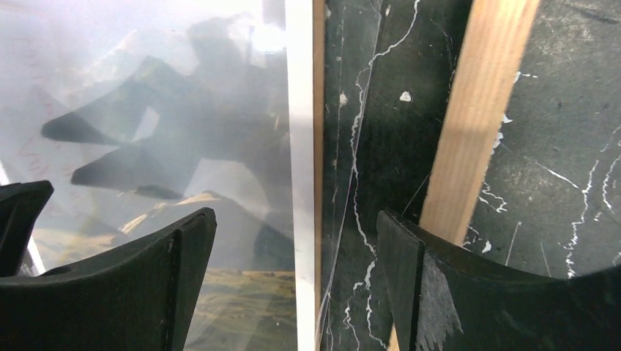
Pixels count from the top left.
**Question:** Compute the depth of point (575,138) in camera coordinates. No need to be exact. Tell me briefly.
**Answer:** Point (575,138) is at a depth of 0.11 metres.

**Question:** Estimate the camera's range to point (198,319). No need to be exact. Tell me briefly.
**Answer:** Looking through the camera, point (198,319) is about 0.24 metres away.

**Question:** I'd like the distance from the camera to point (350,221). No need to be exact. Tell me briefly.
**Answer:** In camera coordinates, point (350,221) has a depth of 0.16 metres.

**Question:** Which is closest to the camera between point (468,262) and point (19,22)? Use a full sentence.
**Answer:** Of point (468,262) and point (19,22), the one in front from the camera's view is point (468,262).

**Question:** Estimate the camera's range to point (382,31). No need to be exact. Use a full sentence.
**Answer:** The distance from the camera to point (382,31) comes out to 0.12 metres.

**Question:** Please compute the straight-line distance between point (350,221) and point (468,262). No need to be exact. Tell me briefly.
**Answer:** The distance of point (350,221) from point (468,262) is about 0.08 metres.

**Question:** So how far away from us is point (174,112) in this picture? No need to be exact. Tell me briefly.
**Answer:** Judging by eye, point (174,112) is 0.17 metres from the camera.

